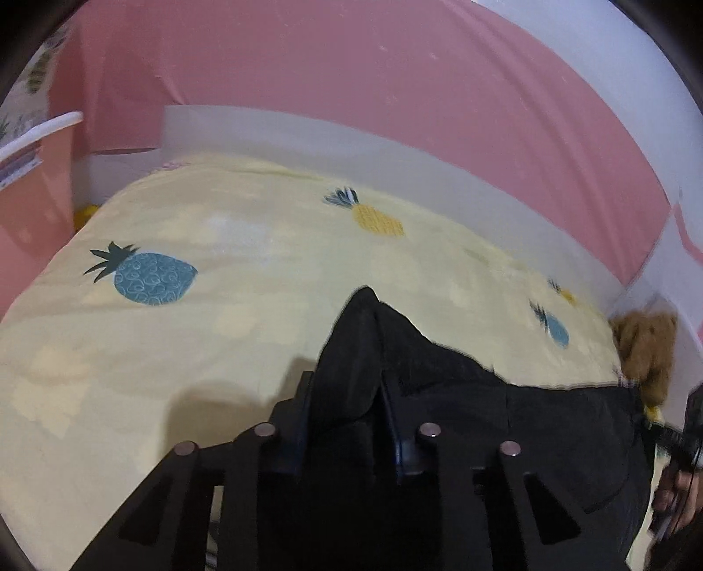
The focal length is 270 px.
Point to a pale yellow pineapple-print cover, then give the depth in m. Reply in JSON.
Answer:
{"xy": [263, 246], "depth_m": 0.360}

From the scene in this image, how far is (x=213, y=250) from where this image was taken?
12.66 inches

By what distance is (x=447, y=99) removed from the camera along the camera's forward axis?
0.429 m

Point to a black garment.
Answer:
(483,395)

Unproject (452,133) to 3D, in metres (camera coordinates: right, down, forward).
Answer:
(0.234, -0.387, 0.480)

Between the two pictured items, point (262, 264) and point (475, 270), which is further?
point (475, 270)

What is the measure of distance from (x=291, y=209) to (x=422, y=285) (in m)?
0.261

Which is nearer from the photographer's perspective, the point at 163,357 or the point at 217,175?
the point at 163,357

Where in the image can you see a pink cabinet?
(30,211)

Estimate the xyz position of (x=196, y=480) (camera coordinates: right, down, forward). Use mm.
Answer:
(-43, 50, 56)

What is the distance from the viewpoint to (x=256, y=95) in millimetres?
445

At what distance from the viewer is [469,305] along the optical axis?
45.0cm

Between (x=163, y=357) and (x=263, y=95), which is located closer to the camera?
(x=163, y=357)

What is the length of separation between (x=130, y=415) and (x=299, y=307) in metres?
0.217

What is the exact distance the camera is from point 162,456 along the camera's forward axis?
0.479ft

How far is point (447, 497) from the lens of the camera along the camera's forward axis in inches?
1.95

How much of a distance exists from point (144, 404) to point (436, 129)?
67.4cm

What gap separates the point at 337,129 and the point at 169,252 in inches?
17.18

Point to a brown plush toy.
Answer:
(646, 351)

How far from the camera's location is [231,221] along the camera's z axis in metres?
0.369

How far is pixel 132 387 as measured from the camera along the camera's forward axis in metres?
0.169
